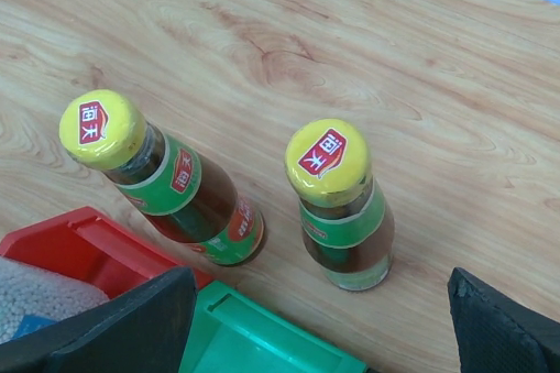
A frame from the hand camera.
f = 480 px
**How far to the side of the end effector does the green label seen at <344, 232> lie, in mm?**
Right: 10 mm.

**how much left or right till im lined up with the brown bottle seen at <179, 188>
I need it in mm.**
Left: 72 mm.

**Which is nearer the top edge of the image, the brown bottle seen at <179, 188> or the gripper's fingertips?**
The brown bottle seen at <179, 188>.

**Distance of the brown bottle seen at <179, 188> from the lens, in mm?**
236 mm.

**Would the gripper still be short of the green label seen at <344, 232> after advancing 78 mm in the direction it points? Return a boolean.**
False

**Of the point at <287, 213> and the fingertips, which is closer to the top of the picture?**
The point at <287, 213>.

